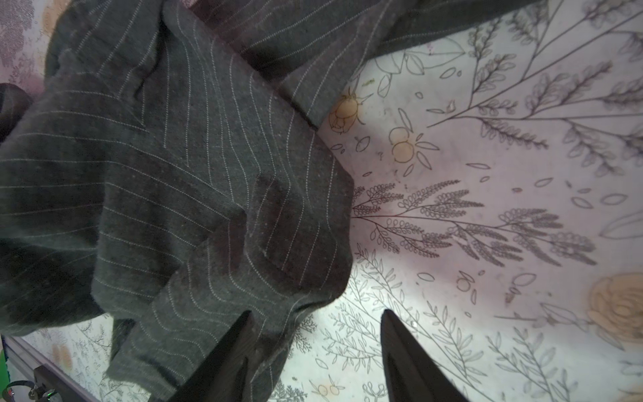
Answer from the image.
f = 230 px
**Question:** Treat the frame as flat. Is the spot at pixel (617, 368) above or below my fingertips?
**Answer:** below

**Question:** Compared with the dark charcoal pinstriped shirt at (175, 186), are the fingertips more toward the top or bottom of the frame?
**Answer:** bottom

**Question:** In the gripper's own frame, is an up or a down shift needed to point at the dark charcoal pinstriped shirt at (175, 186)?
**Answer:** up

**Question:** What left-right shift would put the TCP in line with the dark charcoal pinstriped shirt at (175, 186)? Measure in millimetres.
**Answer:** 86 mm to the left

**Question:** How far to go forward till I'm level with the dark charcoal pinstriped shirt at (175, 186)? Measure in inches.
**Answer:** 2.6 in

